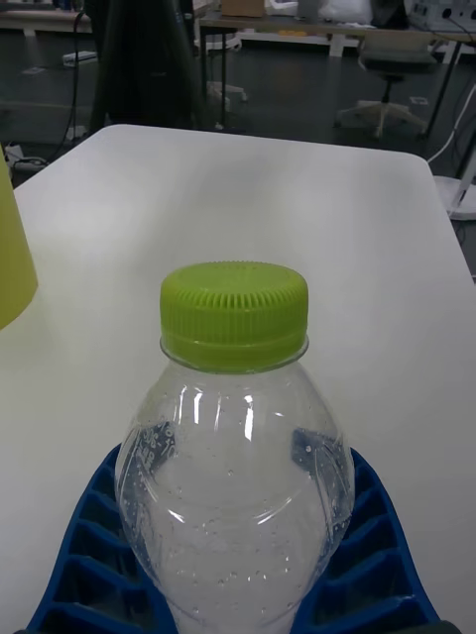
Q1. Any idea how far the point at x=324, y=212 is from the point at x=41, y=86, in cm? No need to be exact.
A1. About 416 cm apart.

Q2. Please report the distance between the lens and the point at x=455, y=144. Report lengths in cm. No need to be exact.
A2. It's roughly 269 cm from the lens.

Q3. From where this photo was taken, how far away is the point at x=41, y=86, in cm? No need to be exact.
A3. Roughly 359 cm from the viewpoint.

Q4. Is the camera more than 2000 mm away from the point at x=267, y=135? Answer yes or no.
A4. yes

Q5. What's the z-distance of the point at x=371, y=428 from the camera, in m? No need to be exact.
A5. Its depth is about 0.29 m.

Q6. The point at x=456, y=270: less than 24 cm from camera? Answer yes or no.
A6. no

